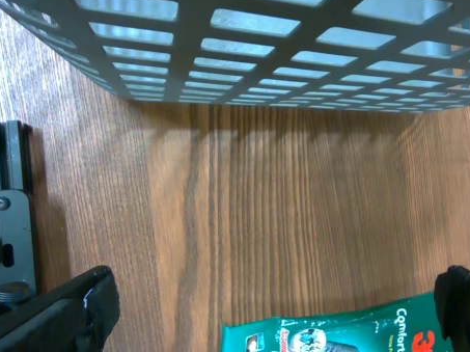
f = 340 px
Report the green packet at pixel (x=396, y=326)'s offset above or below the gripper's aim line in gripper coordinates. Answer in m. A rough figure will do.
0.23 down
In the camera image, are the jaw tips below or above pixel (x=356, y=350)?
above
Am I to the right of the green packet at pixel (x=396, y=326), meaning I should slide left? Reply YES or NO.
NO
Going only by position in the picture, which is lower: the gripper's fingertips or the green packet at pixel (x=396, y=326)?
the green packet at pixel (x=396, y=326)
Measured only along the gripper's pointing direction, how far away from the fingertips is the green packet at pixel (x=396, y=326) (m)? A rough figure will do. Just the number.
0.17
